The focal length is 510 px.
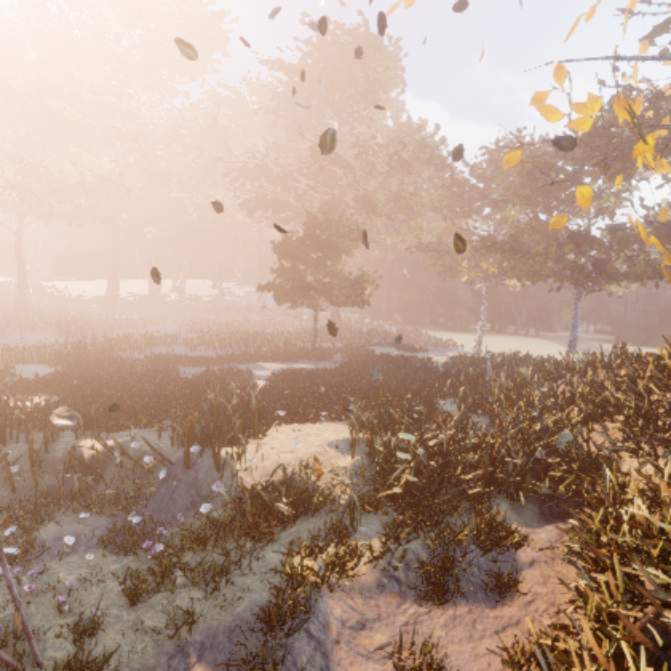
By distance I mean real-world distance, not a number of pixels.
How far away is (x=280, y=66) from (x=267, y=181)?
9.41 m

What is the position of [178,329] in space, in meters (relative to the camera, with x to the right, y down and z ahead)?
(-15.46, -0.62, 54.30)

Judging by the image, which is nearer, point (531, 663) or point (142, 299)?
point (531, 663)

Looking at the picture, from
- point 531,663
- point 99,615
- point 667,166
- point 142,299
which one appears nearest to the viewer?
point 531,663

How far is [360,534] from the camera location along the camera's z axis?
10.9 meters

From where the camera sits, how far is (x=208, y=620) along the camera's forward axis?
8.49m

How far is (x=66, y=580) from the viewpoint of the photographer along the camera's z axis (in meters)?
10.1

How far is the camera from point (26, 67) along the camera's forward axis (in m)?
52.2

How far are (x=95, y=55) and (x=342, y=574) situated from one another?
62.5 m

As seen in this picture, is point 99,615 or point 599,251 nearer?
point 99,615

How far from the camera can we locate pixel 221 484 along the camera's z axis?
39.8ft

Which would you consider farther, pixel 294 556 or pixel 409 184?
pixel 409 184

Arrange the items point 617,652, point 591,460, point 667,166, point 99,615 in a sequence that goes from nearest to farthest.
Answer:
point 617,652
point 99,615
point 591,460
point 667,166

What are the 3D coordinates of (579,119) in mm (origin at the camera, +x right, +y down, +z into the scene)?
(6279, -5560, 12382)

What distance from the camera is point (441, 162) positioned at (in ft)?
141

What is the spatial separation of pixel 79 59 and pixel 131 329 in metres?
27.5

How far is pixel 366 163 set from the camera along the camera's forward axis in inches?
1531

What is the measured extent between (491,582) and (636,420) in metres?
6.02

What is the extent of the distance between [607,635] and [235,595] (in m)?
5.69

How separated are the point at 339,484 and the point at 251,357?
19.3 metres

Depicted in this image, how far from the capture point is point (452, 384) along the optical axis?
873 inches

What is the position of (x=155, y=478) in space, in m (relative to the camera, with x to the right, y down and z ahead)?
(-4.44, 3.62, 13.69)

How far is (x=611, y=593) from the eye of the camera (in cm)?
696
